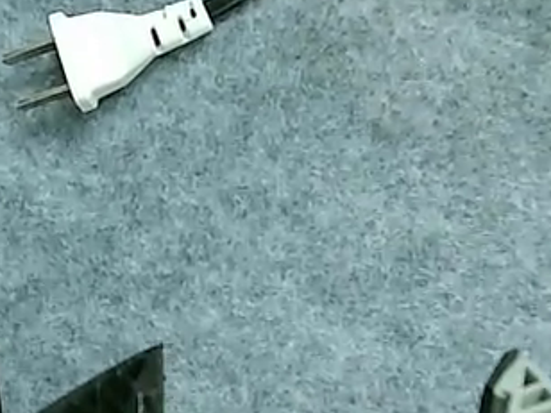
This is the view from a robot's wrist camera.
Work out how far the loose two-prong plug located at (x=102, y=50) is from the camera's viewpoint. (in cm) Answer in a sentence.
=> The estimated depth of the loose two-prong plug located at (x=102, y=50) from the camera is 18.7 centimeters.
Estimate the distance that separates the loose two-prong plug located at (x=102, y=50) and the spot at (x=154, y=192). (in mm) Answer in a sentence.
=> The spot at (x=154, y=192) lies at a distance from the loose two-prong plug located at (x=102, y=50) of about 35 millimeters.
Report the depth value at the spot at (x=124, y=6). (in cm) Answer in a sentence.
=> From the viewpoint of this photo, the spot at (x=124, y=6) is 19.7 centimeters away.
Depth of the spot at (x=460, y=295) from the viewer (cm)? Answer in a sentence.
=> The z-distance from the camera to the spot at (x=460, y=295) is 19.0 centimeters.
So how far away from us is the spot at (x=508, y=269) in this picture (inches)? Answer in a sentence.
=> From where the picture was taken, the spot at (x=508, y=269) is about 7.5 inches away.
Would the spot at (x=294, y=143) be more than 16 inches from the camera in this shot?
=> no
